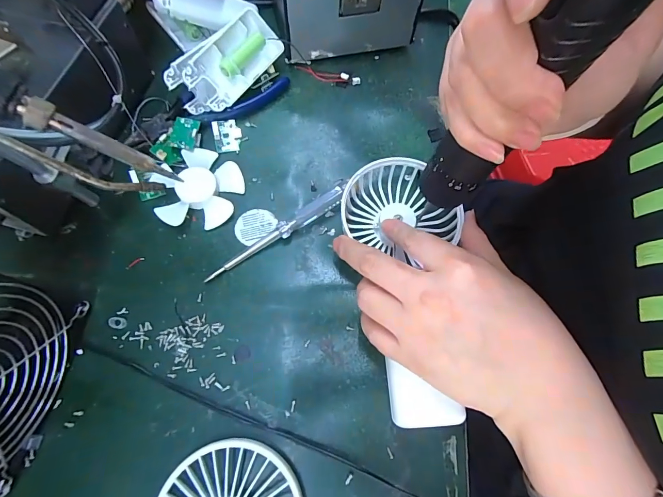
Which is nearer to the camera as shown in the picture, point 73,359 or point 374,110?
point 73,359

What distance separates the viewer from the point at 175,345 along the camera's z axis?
24.9 cm

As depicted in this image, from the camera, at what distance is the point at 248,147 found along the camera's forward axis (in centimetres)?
31.1

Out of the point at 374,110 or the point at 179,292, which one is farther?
the point at 374,110

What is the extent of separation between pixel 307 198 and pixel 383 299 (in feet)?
0.405

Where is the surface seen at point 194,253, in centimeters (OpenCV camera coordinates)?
(-10.6, 0.4, 27.2)

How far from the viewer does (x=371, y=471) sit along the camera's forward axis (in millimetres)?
220

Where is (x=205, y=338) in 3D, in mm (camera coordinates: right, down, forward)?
(-90, 65, 252)

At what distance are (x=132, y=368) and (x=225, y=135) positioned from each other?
0.200m

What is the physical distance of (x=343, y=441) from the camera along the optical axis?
229 millimetres

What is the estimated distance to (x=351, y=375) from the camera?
0.245 m

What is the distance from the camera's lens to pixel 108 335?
250mm

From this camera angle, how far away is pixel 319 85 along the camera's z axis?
0.338 m

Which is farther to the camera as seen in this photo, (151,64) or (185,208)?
(151,64)

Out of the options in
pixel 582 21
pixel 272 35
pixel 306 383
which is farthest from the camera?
pixel 272 35

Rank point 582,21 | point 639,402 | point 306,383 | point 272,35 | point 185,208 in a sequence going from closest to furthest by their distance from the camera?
1. point 582,21
2. point 639,402
3. point 306,383
4. point 185,208
5. point 272,35

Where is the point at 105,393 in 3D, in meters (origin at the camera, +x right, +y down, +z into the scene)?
(-0.153, 0.098, 0.238)

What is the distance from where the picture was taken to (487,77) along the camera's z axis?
0.145m

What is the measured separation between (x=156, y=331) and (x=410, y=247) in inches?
7.46

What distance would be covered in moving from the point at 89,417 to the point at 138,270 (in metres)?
0.102

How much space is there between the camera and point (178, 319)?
0.255 m

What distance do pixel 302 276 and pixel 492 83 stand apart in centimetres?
17.5

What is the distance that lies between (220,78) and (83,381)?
0.854 feet
